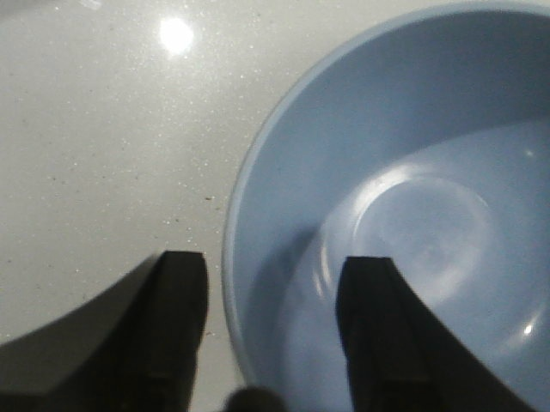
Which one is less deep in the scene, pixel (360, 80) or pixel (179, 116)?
Pixel (360, 80)
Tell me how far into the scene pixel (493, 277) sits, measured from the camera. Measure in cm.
Roughly 15.7 cm
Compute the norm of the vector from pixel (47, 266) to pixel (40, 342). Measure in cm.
Roughly 10.8 cm
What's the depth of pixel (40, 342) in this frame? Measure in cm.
Roughly 7.2 cm
